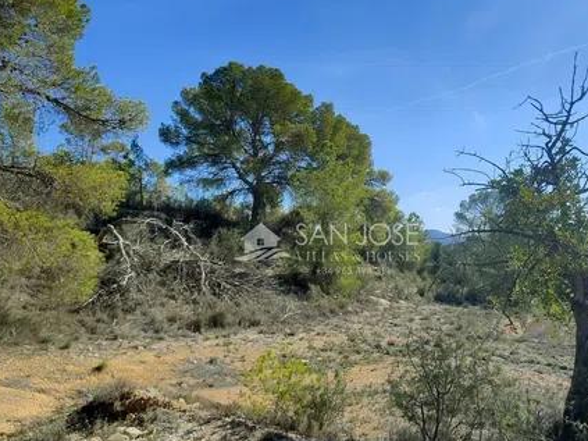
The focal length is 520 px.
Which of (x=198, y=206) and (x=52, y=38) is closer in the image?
(x=52, y=38)

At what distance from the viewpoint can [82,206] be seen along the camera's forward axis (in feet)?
34.5

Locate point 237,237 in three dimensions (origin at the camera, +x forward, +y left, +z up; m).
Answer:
(20.72, 2.24, -0.66)

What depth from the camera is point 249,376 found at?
236 inches

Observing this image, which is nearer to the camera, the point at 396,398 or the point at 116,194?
the point at 396,398

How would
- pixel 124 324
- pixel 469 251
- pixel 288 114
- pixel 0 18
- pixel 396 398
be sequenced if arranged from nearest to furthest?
pixel 396 398 → pixel 469 251 → pixel 0 18 → pixel 124 324 → pixel 288 114

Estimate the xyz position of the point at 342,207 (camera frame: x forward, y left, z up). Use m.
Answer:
(18.73, -1.76, 0.45)

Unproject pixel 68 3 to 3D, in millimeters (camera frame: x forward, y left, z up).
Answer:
(9566, 4030, 3888)

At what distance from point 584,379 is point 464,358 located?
2391 mm

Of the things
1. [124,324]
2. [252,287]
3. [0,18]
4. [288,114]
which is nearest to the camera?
[0,18]

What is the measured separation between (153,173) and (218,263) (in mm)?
14159

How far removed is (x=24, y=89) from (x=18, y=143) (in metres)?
1.07

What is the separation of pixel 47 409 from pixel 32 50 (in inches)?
254

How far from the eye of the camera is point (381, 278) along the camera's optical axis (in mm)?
24154

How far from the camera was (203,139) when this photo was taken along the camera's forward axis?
23370 mm

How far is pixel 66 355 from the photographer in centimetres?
953

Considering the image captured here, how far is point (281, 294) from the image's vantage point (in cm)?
1715

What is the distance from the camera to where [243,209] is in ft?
88.2

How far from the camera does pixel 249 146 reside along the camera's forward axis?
23.6 meters

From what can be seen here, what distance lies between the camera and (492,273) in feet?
23.1

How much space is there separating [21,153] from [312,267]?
10.8 meters

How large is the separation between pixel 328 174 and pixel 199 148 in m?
7.23

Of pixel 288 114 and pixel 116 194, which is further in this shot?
pixel 288 114
